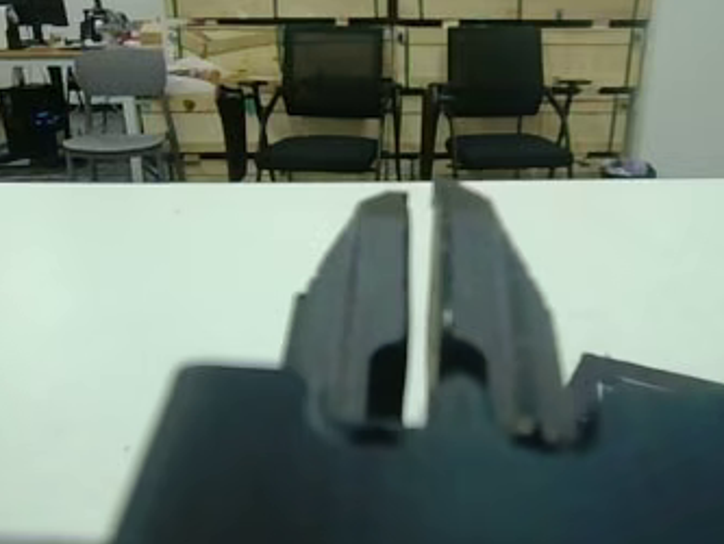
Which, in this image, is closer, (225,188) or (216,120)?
(225,188)

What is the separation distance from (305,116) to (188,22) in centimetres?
70.7

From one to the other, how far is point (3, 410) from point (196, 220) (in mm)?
262

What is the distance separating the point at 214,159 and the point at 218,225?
85.82 inches

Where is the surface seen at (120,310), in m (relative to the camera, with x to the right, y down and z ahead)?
(-0.141, 0.022, 0.390)

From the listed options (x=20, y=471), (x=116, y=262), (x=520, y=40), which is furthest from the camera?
(x=520, y=40)

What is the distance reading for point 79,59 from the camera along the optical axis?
2.57 meters

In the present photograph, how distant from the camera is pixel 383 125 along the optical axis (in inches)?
102.89

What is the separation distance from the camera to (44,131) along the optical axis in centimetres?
335.1

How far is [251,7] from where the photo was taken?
2702mm

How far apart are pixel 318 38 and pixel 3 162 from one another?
1940 mm

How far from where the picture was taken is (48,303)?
403mm

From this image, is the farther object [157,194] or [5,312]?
[157,194]

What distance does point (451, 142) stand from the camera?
8.086ft

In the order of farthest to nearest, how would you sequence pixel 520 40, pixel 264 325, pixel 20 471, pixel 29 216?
pixel 520 40, pixel 29 216, pixel 264 325, pixel 20 471

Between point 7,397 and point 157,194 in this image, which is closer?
point 7,397

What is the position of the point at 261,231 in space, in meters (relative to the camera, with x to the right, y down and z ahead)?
(-0.078, -0.032, 0.511)

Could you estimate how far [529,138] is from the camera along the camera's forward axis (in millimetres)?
2439

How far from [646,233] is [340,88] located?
7.093 ft

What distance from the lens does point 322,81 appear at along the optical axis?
2.50 metres

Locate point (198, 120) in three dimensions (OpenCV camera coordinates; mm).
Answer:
(-639, -597, 2581)

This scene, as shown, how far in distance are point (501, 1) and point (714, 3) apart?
31.11 inches

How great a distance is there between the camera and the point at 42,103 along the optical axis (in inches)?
130.25
